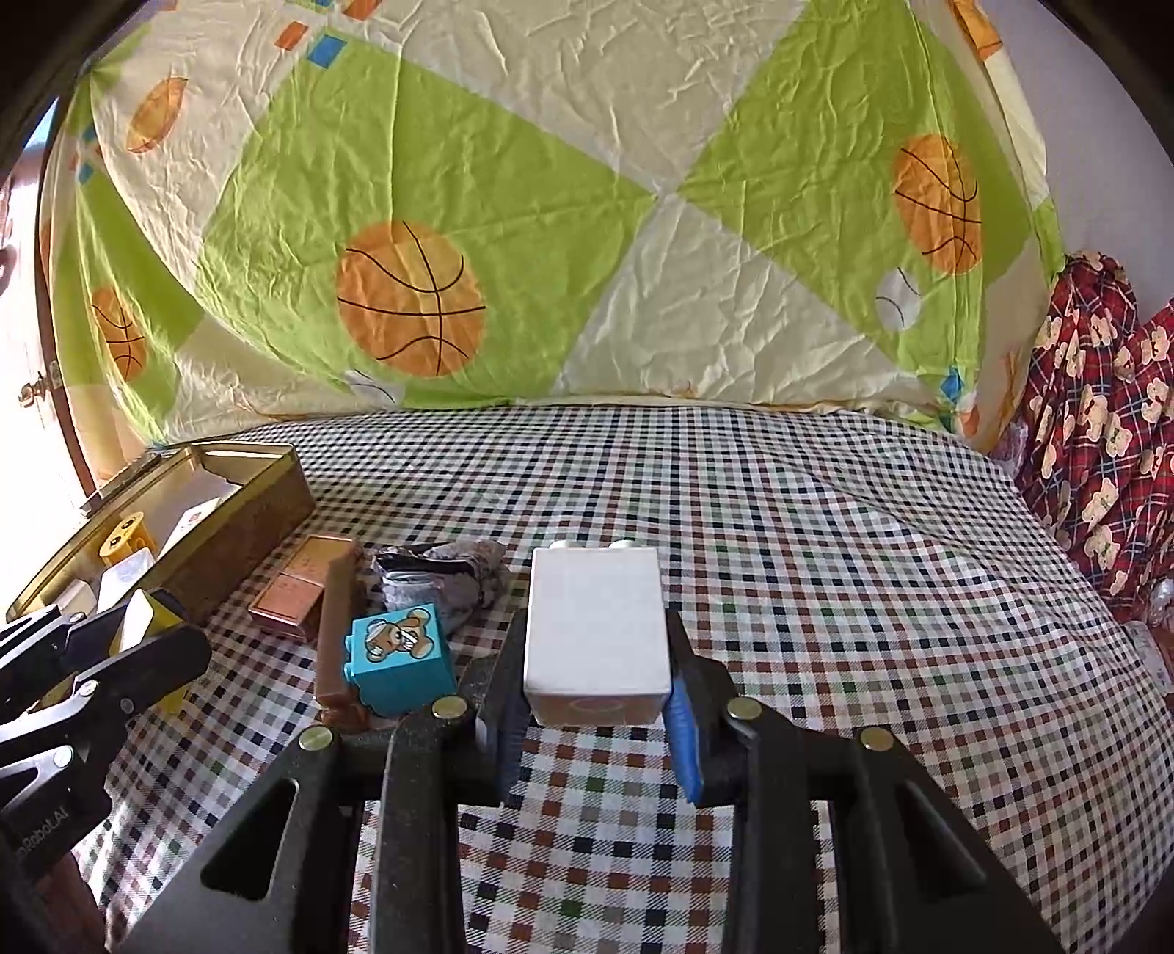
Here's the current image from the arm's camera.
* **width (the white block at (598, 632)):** 3.1 centimetres
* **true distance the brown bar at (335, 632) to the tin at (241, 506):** 13.9 centimetres
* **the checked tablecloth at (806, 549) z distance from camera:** 25.2 centimetres
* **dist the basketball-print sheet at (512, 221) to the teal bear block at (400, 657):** 35.1 centimetres
